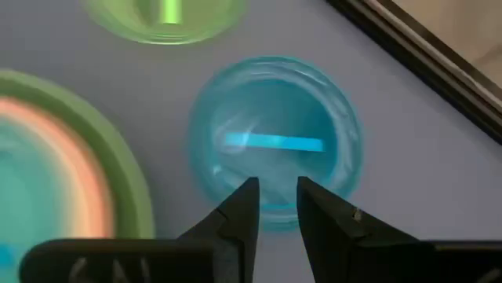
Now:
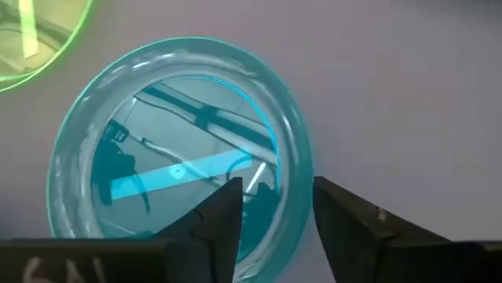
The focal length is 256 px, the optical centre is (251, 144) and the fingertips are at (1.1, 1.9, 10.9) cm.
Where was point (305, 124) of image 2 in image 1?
[361, 136]
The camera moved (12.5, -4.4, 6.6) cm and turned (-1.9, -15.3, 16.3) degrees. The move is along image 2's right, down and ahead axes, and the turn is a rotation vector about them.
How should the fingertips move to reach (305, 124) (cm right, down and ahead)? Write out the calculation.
Match in image 1: (361, 136)
Lens distortion: small
With the camera's turn undone = (361, 136) rotated by (1.9, 15.3, -16.3) degrees = (445, 79)
Shift in x = 445 − 305 = 140 px
Pixels from centre = 445 − 251 = 194 px
Depth = (focal length × move right − pixels from centre × move ahead) / shift = (256 × 12.5 − 194 × 6.6) / 140 = (3200 − 1280.4) / 140 = 1919.6 / 140 = 13.7 cm
Right of the camera = (x − centre x) × depth / focal length = (305 − 251) × 13.7 / 256 = 2.9 cm
Down from the camera = (y − centre y) × depth / focal length = (124 − 144) × 13.7 / 256 = -1.1 cm
From the fingertips = (right, down, depth) − fingertips = (2.9, -1.1, 13.7) − (1.1, 1.9, 10.9) = (1.8, -3.0, 2.8) cm
Between the fingers? no
